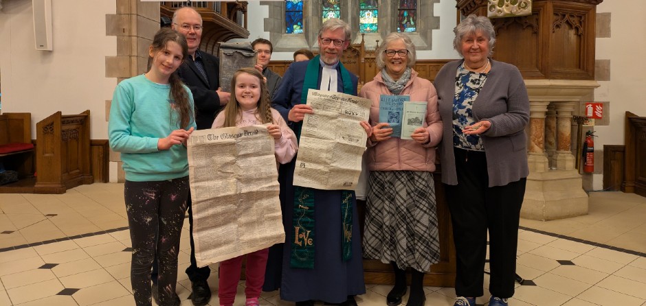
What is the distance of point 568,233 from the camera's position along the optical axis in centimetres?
466

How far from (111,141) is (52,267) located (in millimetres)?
1940

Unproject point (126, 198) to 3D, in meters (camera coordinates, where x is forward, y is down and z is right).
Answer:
(2.32, 0.21, -0.91)

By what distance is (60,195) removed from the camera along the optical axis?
6.22 metres

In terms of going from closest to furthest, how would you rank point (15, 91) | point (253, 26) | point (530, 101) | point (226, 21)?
1. point (530, 101)
2. point (15, 91)
3. point (226, 21)
4. point (253, 26)

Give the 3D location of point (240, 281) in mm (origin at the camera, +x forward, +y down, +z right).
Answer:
(3277, 844, -543)

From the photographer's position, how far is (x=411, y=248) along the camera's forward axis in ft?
9.24

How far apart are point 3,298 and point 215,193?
5.61ft

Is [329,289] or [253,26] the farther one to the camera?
[253,26]

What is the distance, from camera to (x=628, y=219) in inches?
205

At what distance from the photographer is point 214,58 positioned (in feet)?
10.2

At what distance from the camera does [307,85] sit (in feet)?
9.01

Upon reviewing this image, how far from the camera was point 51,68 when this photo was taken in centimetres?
719

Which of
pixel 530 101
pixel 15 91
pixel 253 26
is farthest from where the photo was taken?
pixel 253 26

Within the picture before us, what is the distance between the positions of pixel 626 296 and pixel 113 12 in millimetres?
6751

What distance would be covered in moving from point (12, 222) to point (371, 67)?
668cm

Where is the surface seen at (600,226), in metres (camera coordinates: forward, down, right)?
(4.93, 0.73, 2.74)

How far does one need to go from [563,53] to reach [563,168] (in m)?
1.25

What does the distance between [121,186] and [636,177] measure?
23.0 ft

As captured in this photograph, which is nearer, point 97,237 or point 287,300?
point 287,300

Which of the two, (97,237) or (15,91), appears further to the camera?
(15,91)

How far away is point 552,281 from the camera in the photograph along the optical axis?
3.38m

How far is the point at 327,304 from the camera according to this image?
2.90 meters
